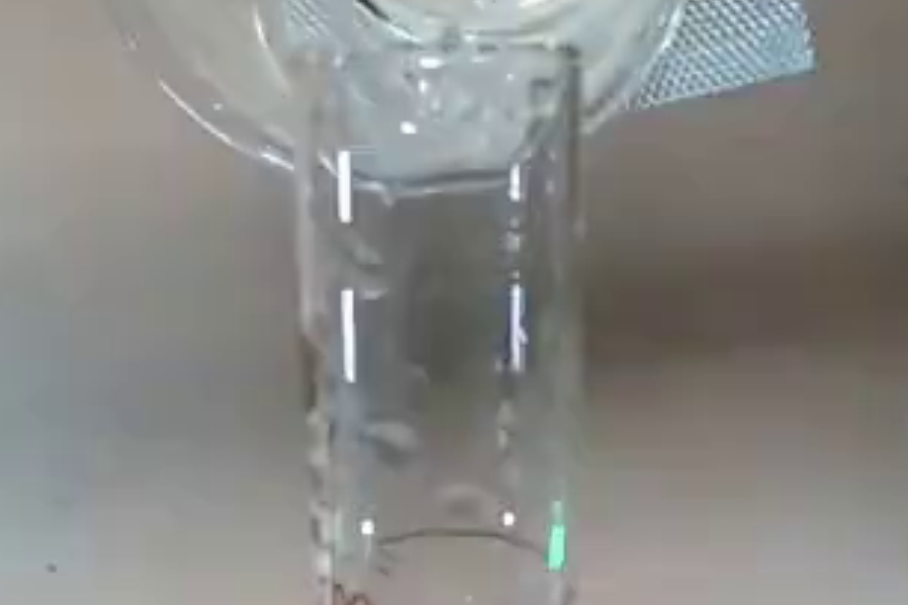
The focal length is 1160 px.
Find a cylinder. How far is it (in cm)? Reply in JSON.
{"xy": [437, 185], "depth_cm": 11.3}
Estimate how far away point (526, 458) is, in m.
0.119
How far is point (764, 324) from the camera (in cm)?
44.0
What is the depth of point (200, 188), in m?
0.436
